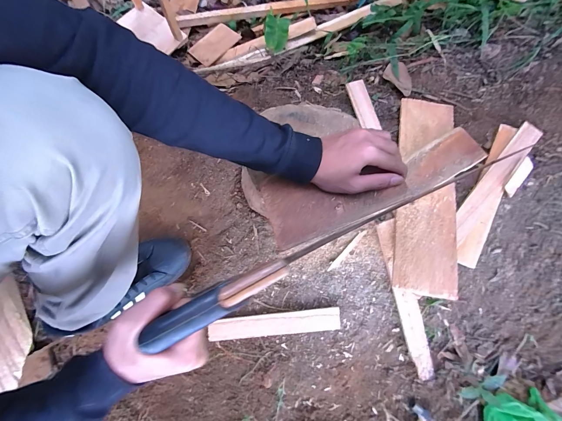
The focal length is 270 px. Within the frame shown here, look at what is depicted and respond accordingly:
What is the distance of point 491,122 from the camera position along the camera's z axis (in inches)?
21.77

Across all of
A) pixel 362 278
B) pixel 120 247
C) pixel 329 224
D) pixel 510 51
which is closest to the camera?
pixel 120 247

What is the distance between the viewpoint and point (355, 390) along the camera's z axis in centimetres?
55.8

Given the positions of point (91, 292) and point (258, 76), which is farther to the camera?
point (258, 76)

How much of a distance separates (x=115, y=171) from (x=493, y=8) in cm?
84.9

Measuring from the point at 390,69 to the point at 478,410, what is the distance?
80.0 cm

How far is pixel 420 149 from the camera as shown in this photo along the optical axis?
0.524 meters

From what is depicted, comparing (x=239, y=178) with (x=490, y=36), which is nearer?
(x=239, y=178)

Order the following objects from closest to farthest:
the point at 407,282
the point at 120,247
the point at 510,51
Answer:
the point at 120,247
the point at 407,282
the point at 510,51

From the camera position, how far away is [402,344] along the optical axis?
0.543 m

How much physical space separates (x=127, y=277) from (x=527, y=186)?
722 mm

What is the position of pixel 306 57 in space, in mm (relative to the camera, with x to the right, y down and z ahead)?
(76, -461, 819)

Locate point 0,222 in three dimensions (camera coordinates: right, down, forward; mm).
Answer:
(-197, 8, 191)

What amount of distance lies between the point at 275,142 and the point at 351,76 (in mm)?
482

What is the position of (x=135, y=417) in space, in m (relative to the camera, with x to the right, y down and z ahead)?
(-0.296, 0.422, 0.557)

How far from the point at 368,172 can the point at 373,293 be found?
267 millimetres

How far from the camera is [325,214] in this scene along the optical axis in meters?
0.370

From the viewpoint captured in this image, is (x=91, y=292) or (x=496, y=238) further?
(x=496, y=238)

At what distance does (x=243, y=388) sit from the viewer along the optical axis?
1.785 feet

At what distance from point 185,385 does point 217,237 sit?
32.0cm

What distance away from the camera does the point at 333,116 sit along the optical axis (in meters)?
0.418

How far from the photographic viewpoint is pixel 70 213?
8.18 inches

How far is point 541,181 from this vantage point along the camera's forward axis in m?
0.519
